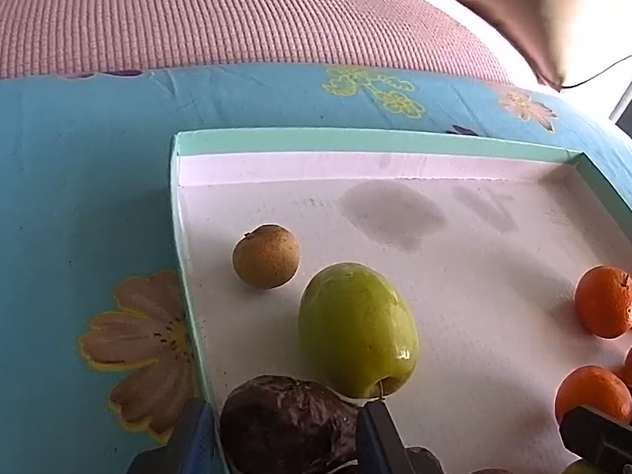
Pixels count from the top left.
**Hooking the tray located at (484, 232) and towing it leftward across the picture would take it which way, away from the centre or toward the centre?**
toward the centre

**Ranked by vertical place in the image, with rank 1 nearest the top edge, which of the green pear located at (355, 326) or the wrinkled date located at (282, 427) has the lower-numbered rank?**
the green pear

